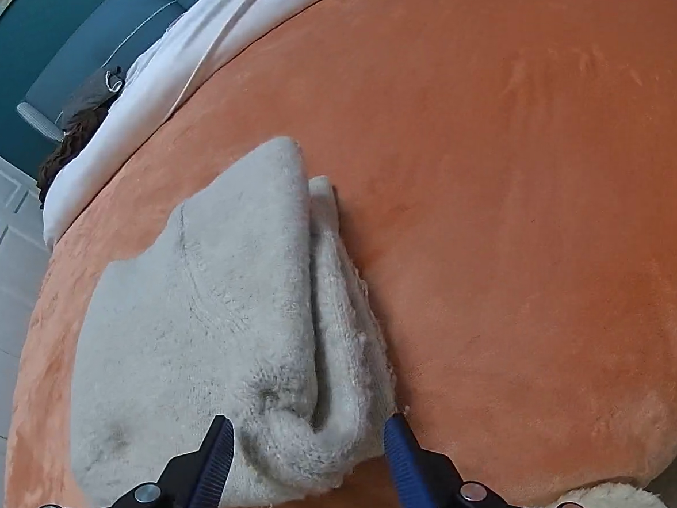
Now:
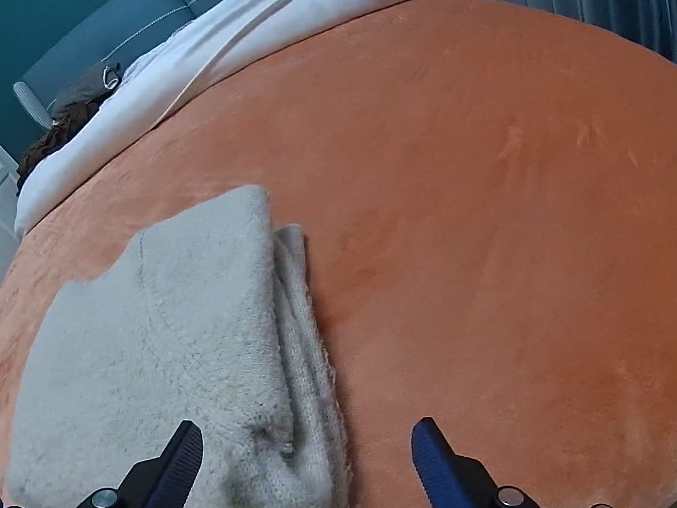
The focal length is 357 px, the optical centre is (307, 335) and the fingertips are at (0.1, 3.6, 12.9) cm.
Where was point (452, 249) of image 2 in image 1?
[474, 178]
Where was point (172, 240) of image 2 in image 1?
[210, 206]
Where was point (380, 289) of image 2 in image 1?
[410, 223]
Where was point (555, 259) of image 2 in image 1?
[573, 176]
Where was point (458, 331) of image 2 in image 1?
[489, 252]
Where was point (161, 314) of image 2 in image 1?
[206, 279]
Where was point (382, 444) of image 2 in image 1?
[431, 366]
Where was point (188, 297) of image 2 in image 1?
[230, 258]
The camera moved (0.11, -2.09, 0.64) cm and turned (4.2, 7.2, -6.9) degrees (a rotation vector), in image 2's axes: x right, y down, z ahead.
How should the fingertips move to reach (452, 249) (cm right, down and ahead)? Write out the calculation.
In image 1: (474, 178)
Lens distortion: too large to triangulate
Depth by eye ~ 21.5 cm
Right of the camera ~ 9.4 cm
Down from the camera ~ -5.6 cm
From the fingertips = (right, down, depth) - fingertips = (9.4, -5.6, 21.5) - (0.1, 3.6, 12.9) = (9.3, -9.2, 8.6) cm
Between the fingers? no
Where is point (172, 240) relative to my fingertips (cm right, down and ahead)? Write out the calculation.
In image 1: (210, 206)
Lens distortion: too large to triangulate
Depth by eye ~ 23.7 cm
Right of the camera ~ -9.7 cm
Down from the camera ~ -6.8 cm
From the fingertips = (right, down, depth) - fingertips = (-9.7, -6.8, 23.7) - (0.1, 3.6, 12.9) = (-9.8, -10.4, 10.8) cm
Between the fingers? no
